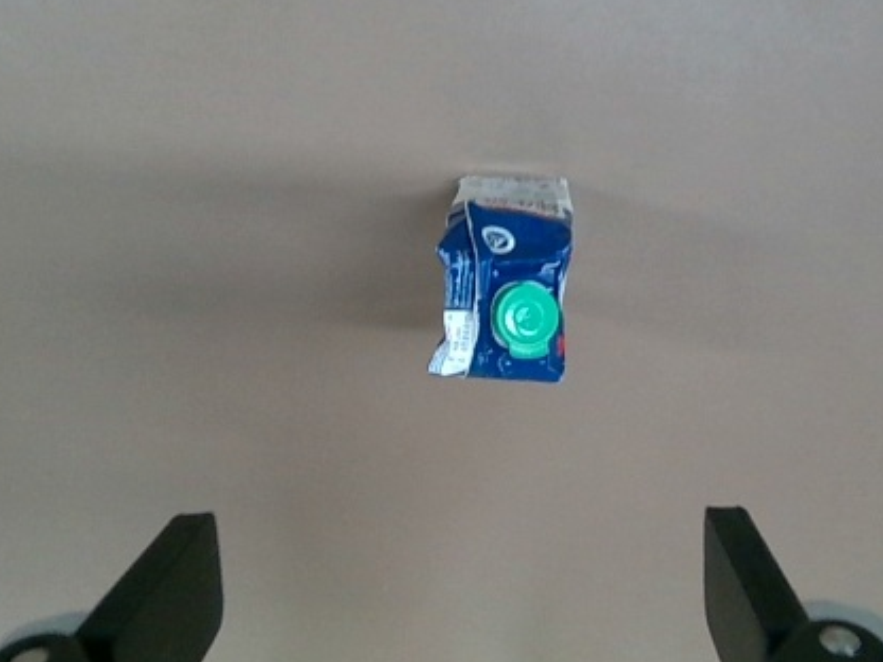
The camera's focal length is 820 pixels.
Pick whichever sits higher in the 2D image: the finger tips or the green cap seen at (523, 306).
the green cap seen at (523, 306)

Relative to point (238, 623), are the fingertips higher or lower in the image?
higher

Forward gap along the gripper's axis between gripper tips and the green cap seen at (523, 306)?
roughly 9 in

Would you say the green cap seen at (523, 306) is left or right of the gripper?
right

